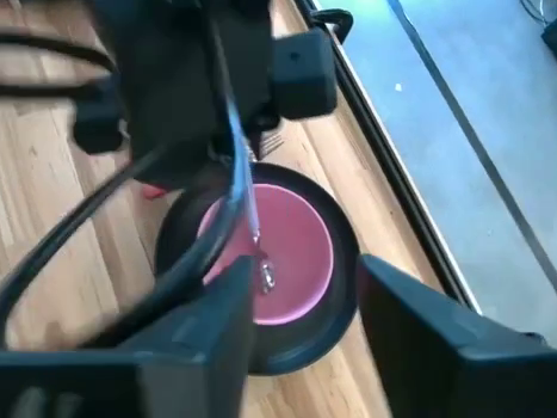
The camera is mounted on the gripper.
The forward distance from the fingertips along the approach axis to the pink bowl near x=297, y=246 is 32.2 centimetres.
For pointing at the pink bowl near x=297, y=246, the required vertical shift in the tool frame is down.
